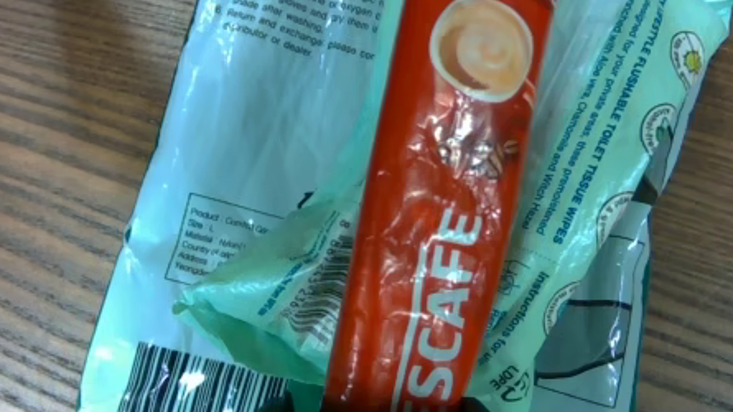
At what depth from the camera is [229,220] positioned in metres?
0.131

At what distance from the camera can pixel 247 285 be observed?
0.100 metres

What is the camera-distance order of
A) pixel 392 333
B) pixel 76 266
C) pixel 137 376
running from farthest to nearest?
1. pixel 76 266
2. pixel 137 376
3. pixel 392 333

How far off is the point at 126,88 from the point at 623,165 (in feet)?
0.423

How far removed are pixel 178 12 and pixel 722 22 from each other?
0.135 meters

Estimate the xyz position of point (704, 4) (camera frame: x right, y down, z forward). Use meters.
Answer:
(0.069, -0.041, 0.109)

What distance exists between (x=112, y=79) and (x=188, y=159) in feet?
0.138

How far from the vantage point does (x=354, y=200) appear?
0.097 metres

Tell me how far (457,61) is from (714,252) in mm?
102

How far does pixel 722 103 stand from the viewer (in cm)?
14.2

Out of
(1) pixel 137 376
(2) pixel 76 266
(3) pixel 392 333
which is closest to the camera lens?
(3) pixel 392 333

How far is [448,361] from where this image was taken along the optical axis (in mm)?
83

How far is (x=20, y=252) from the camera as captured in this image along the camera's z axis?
14.8cm

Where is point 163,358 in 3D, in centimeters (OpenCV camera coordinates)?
(-4.8, 3.6, 12.5)

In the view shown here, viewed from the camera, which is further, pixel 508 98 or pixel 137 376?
pixel 137 376

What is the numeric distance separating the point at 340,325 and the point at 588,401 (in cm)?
7.0

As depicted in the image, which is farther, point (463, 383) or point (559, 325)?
point (559, 325)

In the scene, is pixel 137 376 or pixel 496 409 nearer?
pixel 496 409

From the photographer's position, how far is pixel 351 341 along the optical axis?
0.082 metres

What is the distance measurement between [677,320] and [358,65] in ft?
0.347

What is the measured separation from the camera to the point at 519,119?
8.3cm

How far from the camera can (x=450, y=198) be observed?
8.2 cm

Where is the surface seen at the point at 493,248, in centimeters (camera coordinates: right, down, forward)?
(2.0, 0.7, 8.4)
